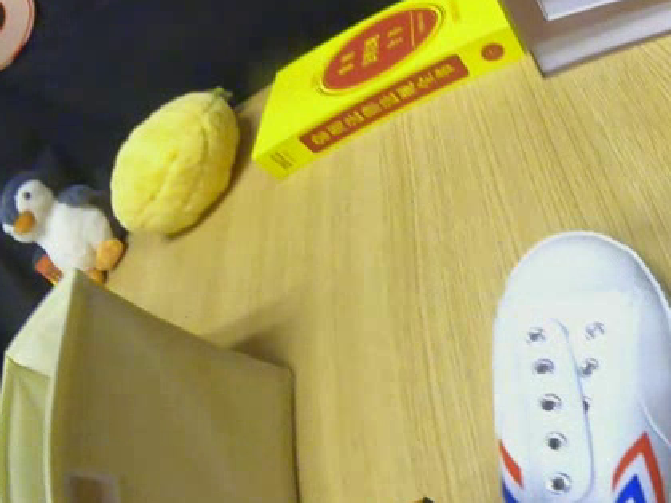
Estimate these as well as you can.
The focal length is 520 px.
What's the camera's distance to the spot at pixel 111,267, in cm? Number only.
66.9
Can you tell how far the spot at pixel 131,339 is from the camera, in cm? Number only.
25.7
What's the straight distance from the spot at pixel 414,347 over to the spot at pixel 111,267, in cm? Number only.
52.0
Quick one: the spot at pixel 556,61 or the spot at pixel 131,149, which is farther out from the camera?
spot at pixel 131,149
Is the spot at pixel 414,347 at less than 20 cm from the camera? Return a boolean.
False
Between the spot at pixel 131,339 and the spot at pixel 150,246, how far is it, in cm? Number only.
39.2
